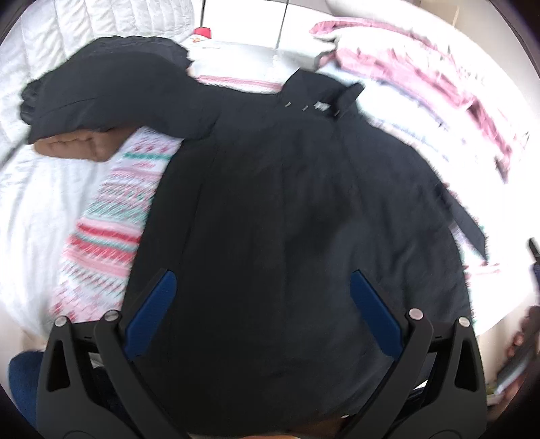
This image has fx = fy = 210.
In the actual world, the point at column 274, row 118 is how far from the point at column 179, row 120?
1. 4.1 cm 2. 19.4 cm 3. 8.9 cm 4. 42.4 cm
2
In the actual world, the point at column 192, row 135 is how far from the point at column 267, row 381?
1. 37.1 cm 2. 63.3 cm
1
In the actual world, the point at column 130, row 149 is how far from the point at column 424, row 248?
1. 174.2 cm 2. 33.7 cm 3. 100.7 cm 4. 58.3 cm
4
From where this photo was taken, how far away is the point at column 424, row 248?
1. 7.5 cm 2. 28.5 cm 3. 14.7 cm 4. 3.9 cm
2
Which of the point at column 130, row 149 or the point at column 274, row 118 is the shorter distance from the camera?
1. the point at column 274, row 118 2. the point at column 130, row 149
2
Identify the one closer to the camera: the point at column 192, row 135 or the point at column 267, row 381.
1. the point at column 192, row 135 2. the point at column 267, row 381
2
